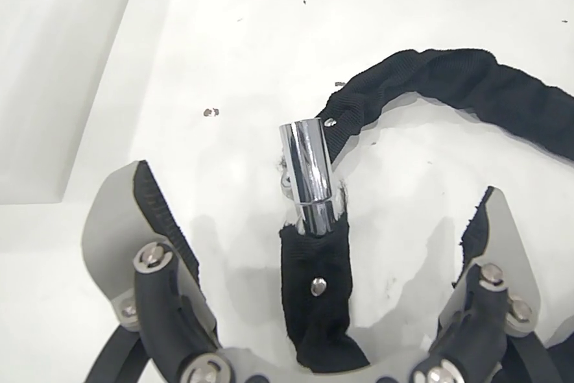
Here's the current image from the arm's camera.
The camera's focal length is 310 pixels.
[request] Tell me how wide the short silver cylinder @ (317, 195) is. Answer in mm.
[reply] 17 millimetres
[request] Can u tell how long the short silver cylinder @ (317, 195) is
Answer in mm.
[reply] 46 millimetres
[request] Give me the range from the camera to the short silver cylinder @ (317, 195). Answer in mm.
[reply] 123 millimetres
